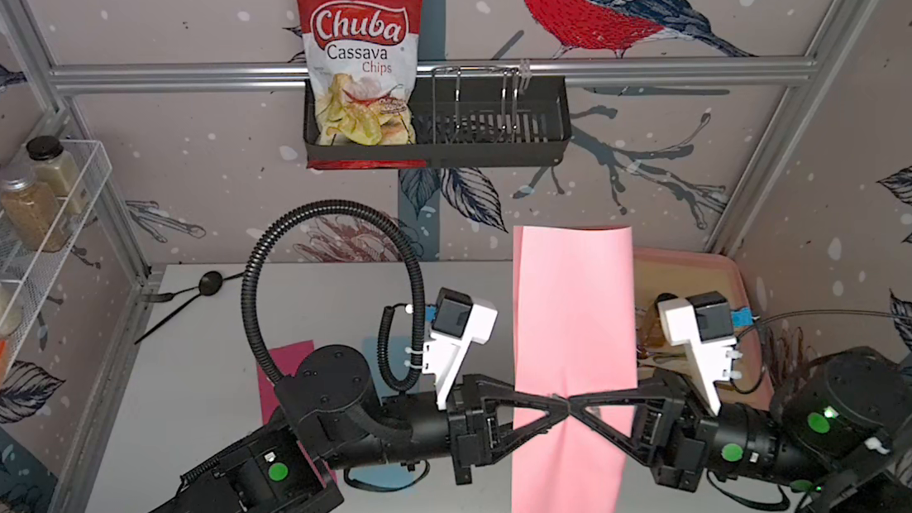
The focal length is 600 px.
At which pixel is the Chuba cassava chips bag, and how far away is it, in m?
(360, 37), 0.832 m
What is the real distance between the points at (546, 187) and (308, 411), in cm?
87.8
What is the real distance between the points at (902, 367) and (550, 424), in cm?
63.7
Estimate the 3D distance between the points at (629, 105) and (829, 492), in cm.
78.3
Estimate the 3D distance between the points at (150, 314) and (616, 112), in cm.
94.1
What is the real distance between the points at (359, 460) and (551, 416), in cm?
16.5
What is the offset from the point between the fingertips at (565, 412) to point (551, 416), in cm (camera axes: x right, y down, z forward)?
-1.2, 0.3, -0.1
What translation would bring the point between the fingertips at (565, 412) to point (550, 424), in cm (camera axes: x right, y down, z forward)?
-1.2, 1.0, 0.2
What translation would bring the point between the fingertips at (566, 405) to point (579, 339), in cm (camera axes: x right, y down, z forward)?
0.2, -5.7, -2.8
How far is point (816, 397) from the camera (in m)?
0.418
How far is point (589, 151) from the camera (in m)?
1.116
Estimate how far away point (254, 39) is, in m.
0.915
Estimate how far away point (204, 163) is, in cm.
109.7
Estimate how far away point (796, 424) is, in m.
0.440
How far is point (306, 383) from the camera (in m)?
0.443
